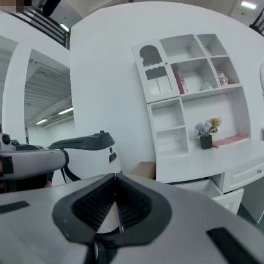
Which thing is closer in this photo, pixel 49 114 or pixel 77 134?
pixel 77 134

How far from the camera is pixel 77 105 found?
1293 millimetres

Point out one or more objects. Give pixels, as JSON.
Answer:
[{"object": "open drawer", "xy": [226, 197]}]

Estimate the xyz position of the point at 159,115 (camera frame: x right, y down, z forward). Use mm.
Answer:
(300, -175, 1047)

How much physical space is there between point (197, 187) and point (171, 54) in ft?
4.326

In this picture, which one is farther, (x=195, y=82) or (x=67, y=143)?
(x=195, y=82)

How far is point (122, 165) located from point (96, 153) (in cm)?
61.3

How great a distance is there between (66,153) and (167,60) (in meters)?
1.002

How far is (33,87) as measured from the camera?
61.09 inches

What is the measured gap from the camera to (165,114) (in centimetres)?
103.2

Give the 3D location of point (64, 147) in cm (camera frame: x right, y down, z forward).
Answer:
(-51.6, 12.7, 64.6)

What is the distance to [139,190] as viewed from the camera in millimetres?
75

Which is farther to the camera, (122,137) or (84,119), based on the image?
(84,119)

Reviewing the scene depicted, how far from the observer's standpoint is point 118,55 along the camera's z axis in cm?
107.0

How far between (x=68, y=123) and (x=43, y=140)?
110.60 inches

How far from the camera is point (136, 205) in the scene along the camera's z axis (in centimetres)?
7.6

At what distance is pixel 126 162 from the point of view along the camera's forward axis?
118.4cm

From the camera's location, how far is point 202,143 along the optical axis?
83.7 cm
